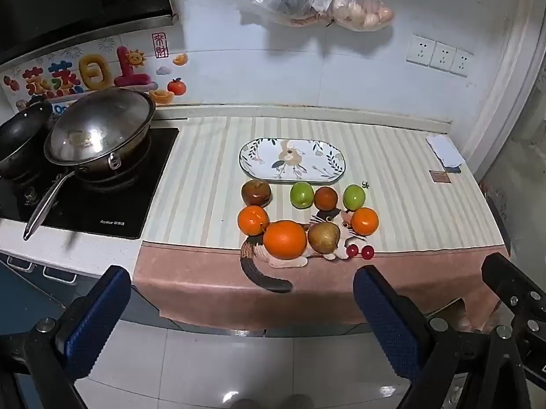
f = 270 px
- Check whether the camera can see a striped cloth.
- yep
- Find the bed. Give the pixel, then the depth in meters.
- I don't see any bed in this image.
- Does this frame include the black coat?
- nope
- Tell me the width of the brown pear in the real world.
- 0.064 m
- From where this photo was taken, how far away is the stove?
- 0.654 m
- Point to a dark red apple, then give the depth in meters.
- x=256, y=192, 0.590 m
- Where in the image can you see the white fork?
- I can't spot any white fork.
